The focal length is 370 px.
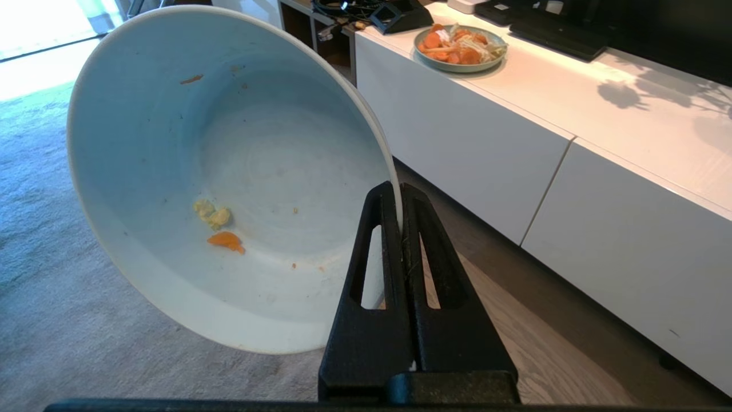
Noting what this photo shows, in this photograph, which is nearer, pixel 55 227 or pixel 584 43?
pixel 584 43

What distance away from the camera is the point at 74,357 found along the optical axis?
783mm

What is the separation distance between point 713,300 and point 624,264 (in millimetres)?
123

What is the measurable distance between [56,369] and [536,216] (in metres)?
1.049

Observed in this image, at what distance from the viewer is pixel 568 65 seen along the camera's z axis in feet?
2.547

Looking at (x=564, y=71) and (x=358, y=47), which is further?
(x=358, y=47)

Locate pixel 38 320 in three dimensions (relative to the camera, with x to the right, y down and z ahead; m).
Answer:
(-0.758, 0.254, 0.841)

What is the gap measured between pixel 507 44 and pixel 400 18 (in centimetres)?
26.2

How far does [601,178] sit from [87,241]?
1.220 m

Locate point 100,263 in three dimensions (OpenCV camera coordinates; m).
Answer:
(-0.690, 0.140, 0.943)

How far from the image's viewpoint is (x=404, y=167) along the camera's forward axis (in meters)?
1.180

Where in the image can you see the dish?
[228, 172]

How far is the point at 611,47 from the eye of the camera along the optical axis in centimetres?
83.0

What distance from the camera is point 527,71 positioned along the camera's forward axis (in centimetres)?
76.1

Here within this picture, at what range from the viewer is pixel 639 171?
1.847 ft

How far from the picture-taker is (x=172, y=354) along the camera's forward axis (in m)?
0.787

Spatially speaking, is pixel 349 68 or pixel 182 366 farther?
pixel 349 68

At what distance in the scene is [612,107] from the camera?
0.677 m
